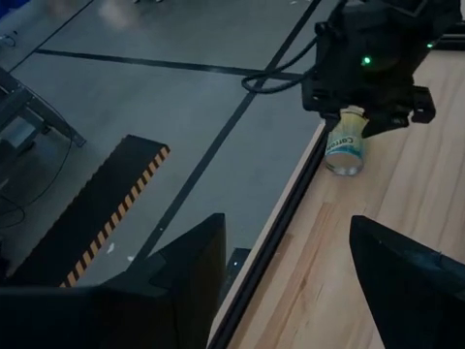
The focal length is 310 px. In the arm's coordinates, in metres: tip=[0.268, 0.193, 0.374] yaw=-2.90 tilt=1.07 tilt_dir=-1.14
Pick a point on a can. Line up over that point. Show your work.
Can: at (345, 141)
Going straight down, the gripper lands: below the image
Error right in the image ≈ 0.026 m
Error up in the image ≈ 0.323 m
Image right, in the arm's axes = (cos(yaw), sin(yaw)) = (cos(-2.90), sin(-2.90)) = (-0.971, -0.239)
Image up, in the arm's axes = (-sin(yaw), cos(yaw)) = (0.239, -0.971)
Move = error right * image right + error up * image up = 0.026 * (-0.971, -0.239) + 0.323 * (0.239, -0.971) = (0.052, -0.320) m
Target = tip + move = (0.268, 0.193) + (0.052, -0.320) = (0.320, -0.127) m
Length of the move = sqrt(0.052^2 + (-0.320)^2) = 0.324 m
Already lined up (within 0.02 m)? 0.324 >= 0.02, so no
